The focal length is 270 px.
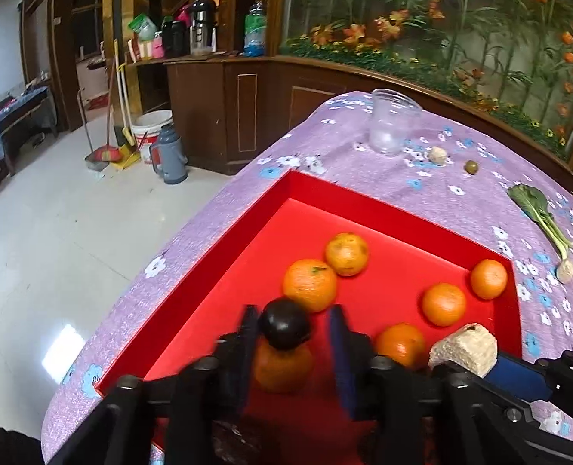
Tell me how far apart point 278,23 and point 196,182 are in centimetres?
105.4

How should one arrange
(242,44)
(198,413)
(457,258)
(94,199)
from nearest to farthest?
(198,413) → (457,258) → (242,44) → (94,199)

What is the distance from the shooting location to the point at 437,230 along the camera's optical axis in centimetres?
20.6

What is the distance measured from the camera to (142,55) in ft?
4.084

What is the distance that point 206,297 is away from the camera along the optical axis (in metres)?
0.175

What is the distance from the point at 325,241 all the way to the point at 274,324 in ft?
0.405

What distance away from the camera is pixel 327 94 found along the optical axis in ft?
3.941

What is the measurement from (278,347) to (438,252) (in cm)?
18.1

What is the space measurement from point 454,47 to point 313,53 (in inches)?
28.46

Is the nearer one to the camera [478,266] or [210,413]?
[210,413]

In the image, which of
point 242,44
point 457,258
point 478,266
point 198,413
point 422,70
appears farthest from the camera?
point 242,44

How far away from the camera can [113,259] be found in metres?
1.114

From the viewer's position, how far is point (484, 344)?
8.8cm

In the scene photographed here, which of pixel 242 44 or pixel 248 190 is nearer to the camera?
pixel 248 190

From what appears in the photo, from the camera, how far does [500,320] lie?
0.161m

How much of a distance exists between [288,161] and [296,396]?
0.785ft

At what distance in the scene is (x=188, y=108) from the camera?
137.6 centimetres

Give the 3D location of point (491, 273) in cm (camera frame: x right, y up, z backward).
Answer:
(17.4, -3.3, -17.3)

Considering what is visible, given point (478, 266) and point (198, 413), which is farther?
point (478, 266)

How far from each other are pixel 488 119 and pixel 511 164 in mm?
739

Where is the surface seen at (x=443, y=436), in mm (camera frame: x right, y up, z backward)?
(42, -55, -46)

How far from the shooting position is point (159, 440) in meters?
0.090

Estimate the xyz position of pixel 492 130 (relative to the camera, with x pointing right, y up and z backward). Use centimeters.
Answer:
(100.7, 52.1, -93.5)
